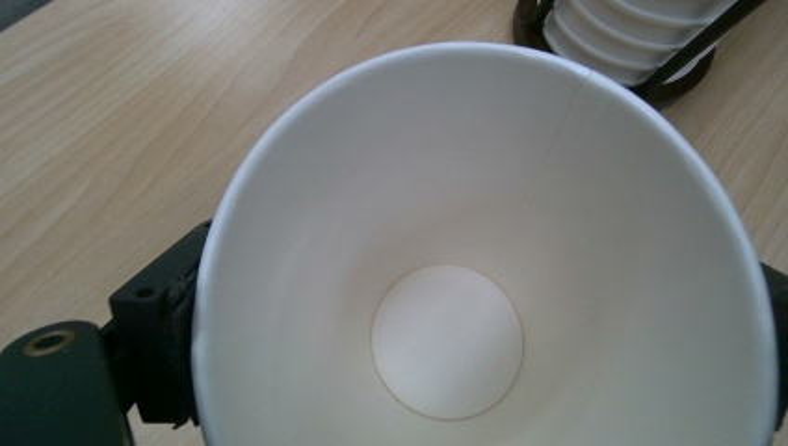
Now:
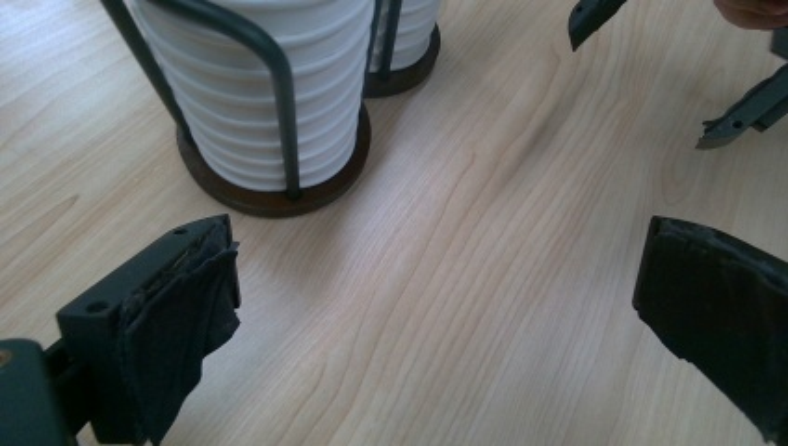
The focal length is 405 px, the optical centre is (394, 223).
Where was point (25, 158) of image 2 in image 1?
[380, 41]
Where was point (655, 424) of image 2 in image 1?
out of view
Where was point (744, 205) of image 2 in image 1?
out of view
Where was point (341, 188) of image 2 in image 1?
[685, 91]
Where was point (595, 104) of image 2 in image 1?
out of view
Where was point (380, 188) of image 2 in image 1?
[714, 98]
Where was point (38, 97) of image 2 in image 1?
out of view
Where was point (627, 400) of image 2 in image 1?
out of view
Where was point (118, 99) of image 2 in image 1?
out of view
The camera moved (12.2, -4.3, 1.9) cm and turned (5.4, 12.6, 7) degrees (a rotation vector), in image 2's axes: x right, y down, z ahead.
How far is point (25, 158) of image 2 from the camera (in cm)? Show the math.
Match in image 1: (380, 41)
Lens distortion: small
Corrected for the turn = (380, 41) rotated by (-5.4, -12.6, -7) degrees = (271, 88)
Parallax in x = 271 - 25 = 246 px
Pixels from centre = 271 - 394 = -123 px
Depth = (focal length · move right - pixels from centre · move ahead) / parallax = (405 · 12.2 - (-123) · 1.9) / 246 = (4941 - (-233.7)) / 246 = 5174.7 / 246 = 21.0 cm
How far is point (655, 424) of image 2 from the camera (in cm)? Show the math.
Match in image 1: out of view, so can't triangulate
Depth by eye ≈ 21.1 cm
